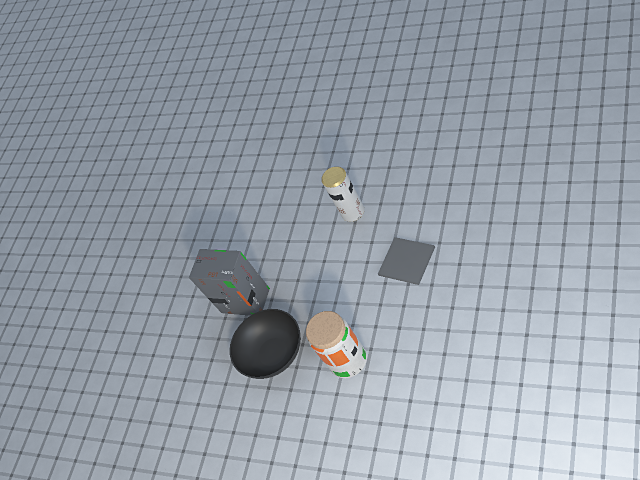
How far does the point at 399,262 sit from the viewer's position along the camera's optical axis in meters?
1.691

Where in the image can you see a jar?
[336, 344]

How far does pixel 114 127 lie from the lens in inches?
88.63

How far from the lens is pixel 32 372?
1.880 metres

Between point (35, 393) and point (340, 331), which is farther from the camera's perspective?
point (35, 393)

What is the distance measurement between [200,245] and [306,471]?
2.020 feet

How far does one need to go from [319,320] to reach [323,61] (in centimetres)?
83.3

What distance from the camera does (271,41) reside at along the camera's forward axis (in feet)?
7.281

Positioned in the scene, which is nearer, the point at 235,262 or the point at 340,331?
the point at 340,331

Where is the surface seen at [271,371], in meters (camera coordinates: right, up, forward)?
(-0.096, -0.259, 1.655)

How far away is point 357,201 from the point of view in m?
1.761

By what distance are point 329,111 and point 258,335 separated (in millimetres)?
599

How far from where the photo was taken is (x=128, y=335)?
72.50 inches

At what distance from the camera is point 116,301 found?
1.908 m

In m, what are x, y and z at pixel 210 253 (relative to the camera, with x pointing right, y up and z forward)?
(-0.219, -0.027, 1.682)

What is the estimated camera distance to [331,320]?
151.2 cm

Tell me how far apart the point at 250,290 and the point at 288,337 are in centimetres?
12.2

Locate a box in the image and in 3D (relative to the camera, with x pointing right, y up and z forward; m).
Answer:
(229, 281), at (-0.176, -0.081, 1.632)
